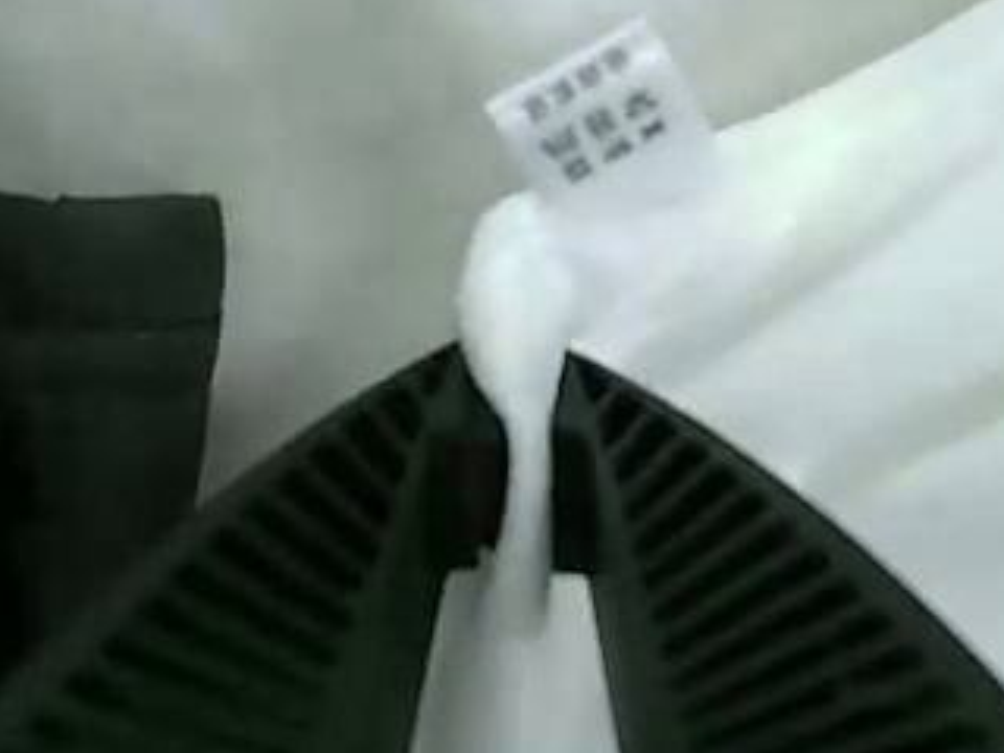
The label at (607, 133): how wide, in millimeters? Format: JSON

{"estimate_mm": 18}

